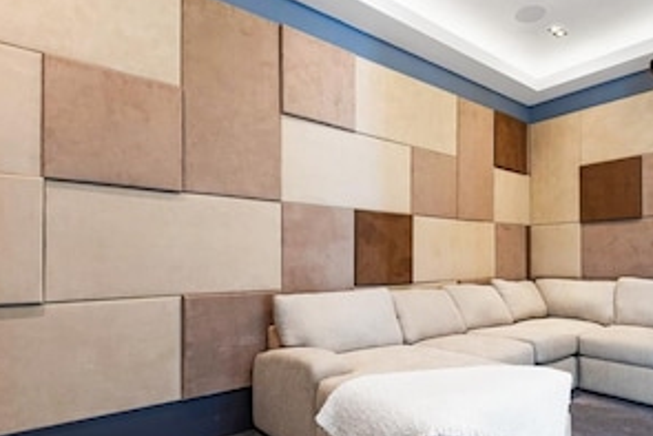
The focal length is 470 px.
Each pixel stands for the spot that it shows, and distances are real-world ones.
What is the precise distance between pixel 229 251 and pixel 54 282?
888 mm

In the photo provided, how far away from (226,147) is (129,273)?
0.93m

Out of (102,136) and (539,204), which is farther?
(539,204)

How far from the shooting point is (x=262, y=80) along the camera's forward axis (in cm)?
329

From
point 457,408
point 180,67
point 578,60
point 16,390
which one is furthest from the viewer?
point 578,60

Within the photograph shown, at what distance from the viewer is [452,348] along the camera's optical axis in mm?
3149

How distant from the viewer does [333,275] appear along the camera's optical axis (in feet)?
11.5

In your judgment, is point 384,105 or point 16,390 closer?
point 16,390

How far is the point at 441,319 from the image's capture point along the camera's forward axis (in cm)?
362

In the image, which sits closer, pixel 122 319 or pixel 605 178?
pixel 122 319

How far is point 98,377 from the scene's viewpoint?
2608mm

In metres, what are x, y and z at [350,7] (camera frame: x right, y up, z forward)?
(0.25, 1.46, 3.52)

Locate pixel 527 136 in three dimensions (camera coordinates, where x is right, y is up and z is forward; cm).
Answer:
(238, 91, 513)

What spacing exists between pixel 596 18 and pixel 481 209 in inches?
75.8

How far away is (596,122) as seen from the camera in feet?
14.6

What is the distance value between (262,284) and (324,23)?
1952 mm

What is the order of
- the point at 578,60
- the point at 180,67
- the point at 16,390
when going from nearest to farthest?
the point at 16,390
the point at 180,67
the point at 578,60

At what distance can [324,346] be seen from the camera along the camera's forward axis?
2.98 meters

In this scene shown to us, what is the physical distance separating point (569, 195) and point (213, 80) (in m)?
3.63

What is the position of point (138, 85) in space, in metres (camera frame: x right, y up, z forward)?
(-0.94, 0.68, 2.86)

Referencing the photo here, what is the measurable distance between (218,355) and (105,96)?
154 cm

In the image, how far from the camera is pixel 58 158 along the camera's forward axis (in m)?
2.61

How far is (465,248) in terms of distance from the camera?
4.42 metres
